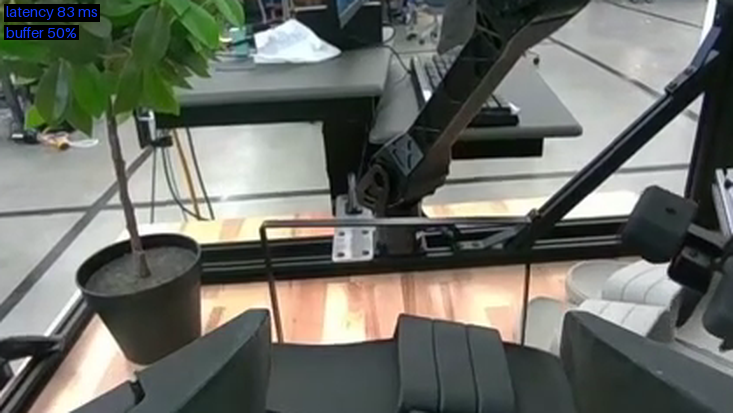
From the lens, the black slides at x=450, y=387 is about 36.3 centimetres away.
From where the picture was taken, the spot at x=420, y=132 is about 58.8 centimetres away.
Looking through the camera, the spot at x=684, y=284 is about 41.5 centimetres away.
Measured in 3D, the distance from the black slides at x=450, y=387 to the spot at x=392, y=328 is 23.8 centimetres.
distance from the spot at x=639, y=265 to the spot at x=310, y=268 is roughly 36.7 centimetres
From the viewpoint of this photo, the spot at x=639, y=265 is 57.2 centimetres away.
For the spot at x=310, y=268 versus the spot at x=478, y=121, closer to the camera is the spot at x=310, y=268.
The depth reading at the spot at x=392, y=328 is 59.9 centimetres.
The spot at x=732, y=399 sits 6.8 centimetres from the camera.
